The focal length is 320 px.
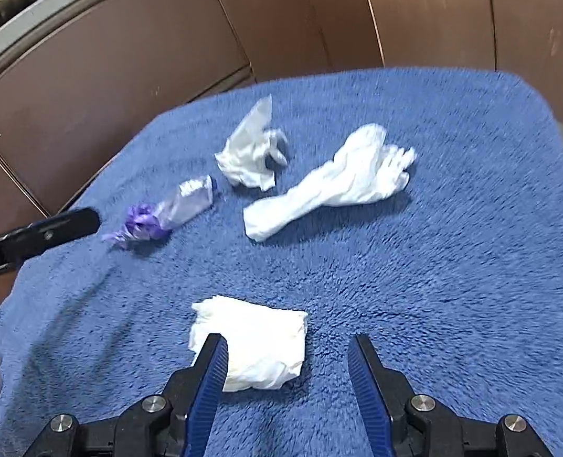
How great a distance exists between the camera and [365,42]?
3.259 ft

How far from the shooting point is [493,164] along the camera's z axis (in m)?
0.20

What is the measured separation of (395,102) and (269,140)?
0.14 m

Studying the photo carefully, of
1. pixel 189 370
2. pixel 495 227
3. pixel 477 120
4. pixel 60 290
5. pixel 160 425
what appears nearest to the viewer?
pixel 160 425

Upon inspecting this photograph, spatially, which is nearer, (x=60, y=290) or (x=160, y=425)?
(x=160, y=425)

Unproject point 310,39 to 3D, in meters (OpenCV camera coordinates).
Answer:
(0.082, -0.558, 0.831)

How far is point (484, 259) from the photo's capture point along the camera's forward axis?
0.508ft

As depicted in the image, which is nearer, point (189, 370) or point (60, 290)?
point (189, 370)

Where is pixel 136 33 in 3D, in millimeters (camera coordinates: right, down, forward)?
(-289, -400, 516)

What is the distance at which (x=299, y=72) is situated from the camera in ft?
2.80

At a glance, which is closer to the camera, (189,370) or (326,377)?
(189,370)

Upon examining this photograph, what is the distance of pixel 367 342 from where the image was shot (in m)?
0.10

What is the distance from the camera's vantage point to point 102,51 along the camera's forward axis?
485mm

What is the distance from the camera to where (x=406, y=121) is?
26.4 cm

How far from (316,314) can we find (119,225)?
0.804 feet

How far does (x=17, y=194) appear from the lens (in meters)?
0.46

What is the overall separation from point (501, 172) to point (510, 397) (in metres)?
0.16

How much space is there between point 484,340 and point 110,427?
157 millimetres

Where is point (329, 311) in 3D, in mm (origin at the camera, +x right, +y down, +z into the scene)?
(26, 45, 170)

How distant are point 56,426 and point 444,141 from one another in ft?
0.94

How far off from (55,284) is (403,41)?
3.962 feet

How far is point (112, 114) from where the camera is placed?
553mm

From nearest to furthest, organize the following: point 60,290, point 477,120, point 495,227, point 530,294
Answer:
point 530,294 < point 495,227 < point 477,120 < point 60,290
